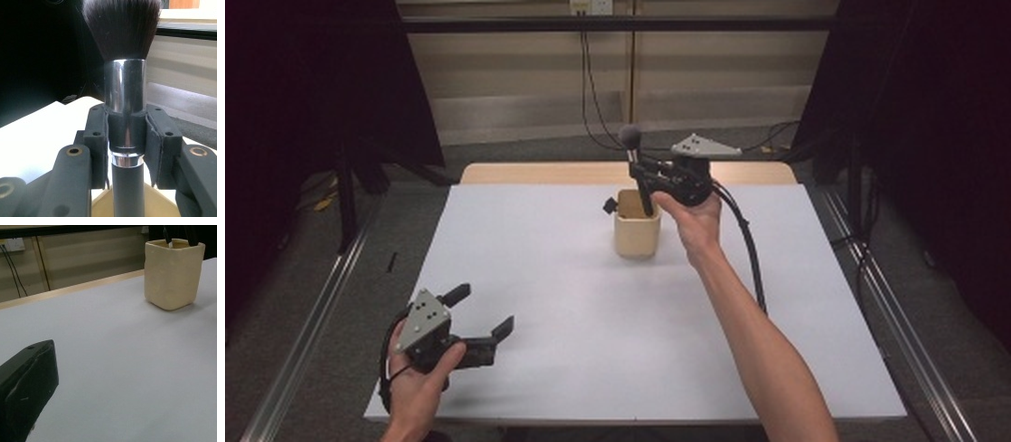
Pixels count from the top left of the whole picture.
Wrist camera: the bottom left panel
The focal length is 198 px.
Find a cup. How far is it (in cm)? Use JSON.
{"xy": [173, 273], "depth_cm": 31.6}
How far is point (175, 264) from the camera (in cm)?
30.8
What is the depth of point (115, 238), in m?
1.64
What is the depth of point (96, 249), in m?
1.59
